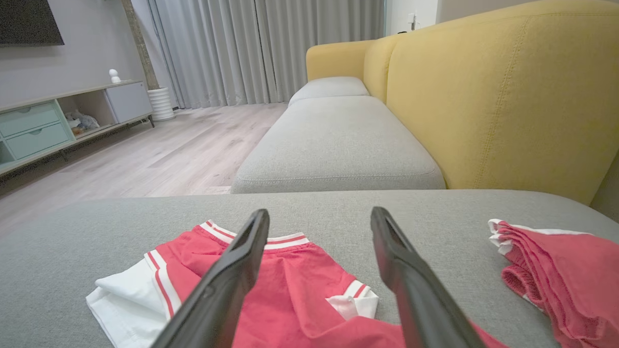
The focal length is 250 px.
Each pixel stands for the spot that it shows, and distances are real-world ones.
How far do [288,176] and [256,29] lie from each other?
133.40 inches

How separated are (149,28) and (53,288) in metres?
4.08

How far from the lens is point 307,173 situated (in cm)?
62.9

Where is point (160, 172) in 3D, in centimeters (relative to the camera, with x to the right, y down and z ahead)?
(-94.9, -0.6, 162.7)

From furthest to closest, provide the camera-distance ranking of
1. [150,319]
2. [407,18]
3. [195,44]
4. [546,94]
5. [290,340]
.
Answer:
[195,44], [407,18], [546,94], [150,319], [290,340]

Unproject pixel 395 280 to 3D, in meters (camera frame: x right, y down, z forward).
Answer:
(0.027, 0.034, 0.077)

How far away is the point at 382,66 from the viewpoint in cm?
158.3

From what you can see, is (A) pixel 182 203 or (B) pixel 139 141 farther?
(B) pixel 139 141

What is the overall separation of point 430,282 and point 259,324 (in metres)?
0.20

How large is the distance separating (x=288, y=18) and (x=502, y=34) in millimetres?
3359

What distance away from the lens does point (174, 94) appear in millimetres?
3794

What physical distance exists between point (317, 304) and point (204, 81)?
405.3 cm

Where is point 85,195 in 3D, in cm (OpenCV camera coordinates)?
(-128.2, 12.0, 142.8)

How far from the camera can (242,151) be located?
1876 millimetres

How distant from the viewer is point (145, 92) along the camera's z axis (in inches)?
108.58

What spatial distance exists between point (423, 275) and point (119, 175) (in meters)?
2.04

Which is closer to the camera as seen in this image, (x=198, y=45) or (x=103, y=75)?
(x=103, y=75)

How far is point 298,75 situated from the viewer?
357.1cm

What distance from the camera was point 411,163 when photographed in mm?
630

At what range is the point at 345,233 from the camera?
13.13 inches

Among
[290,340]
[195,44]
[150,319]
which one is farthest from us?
[195,44]

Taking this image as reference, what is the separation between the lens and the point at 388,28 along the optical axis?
9.715 feet

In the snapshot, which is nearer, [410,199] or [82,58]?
[410,199]
